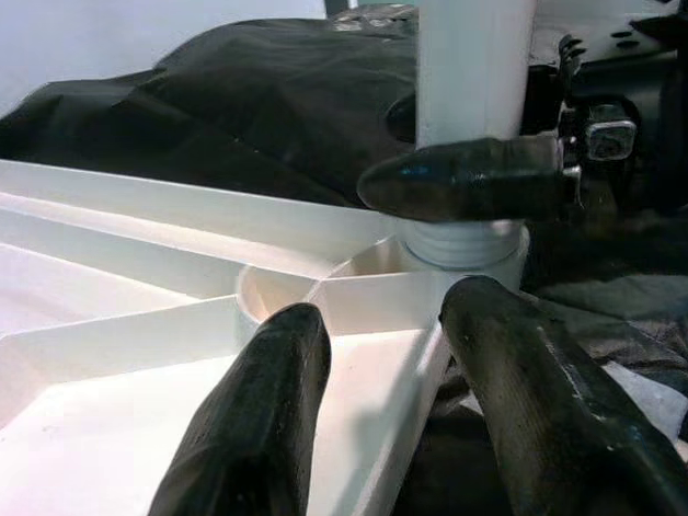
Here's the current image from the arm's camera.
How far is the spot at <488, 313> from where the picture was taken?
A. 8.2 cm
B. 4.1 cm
A
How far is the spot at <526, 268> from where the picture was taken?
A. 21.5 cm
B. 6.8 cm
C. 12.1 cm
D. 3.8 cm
A
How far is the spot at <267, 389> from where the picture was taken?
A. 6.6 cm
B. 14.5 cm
A
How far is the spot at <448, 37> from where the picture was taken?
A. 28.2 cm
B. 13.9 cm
B
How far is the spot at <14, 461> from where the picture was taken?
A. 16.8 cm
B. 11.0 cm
A
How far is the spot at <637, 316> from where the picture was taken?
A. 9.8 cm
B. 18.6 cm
B
